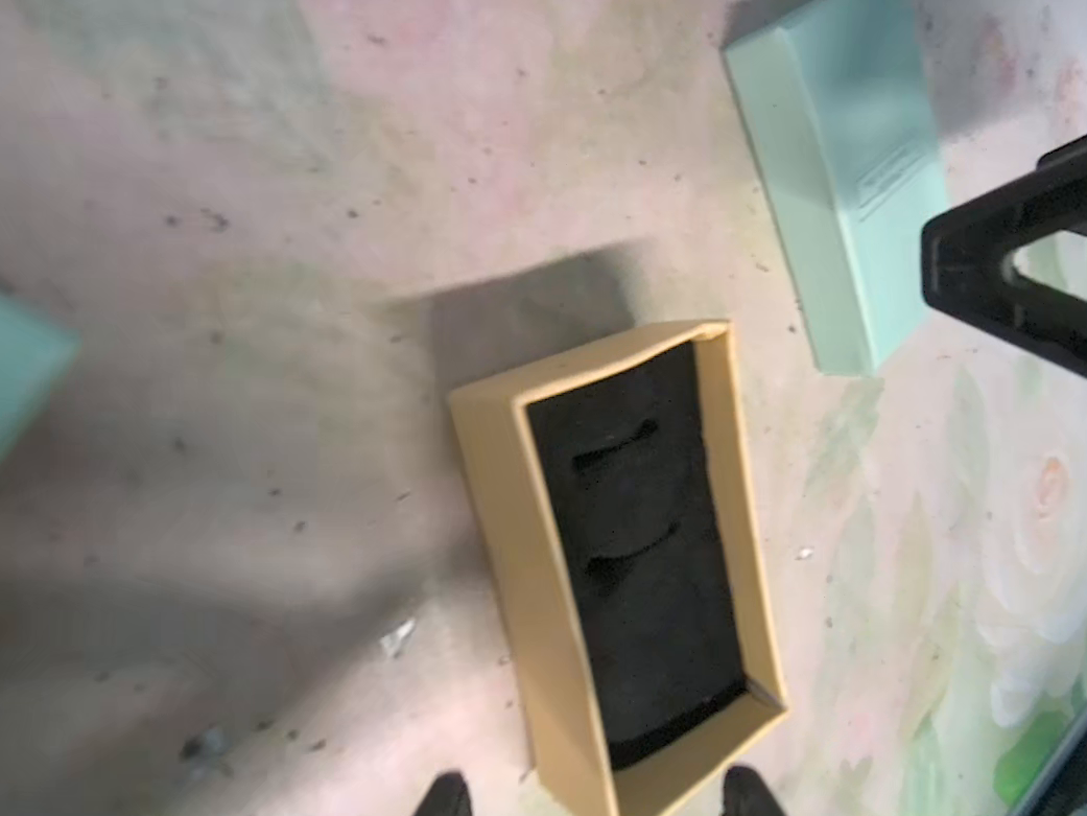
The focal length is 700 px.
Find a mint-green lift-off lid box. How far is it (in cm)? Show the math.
Pixel: (823, 72)
Edges: (809, 3), (907, 334)
Span in pixels = √((907 - 809)² + (334 - 3)²) = 345 px
Physical span ≈ 7.8 cm
Distance from the camera = focal length · physical span / span in pixels = 700 · 7.8 / 345 = 15.8 cm
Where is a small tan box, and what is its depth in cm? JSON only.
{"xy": [600, 791], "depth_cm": 11.7}
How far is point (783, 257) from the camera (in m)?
0.17
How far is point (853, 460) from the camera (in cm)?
19.6
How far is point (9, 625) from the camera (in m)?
0.09
